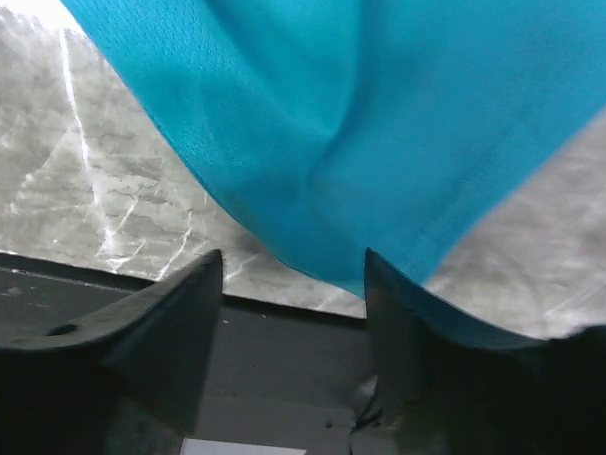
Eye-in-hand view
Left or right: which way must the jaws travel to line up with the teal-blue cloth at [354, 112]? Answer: right
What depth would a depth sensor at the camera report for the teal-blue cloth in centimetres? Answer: roughly 13.4 centimeters
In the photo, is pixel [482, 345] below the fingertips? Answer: yes
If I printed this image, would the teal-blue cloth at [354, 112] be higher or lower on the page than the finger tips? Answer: higher
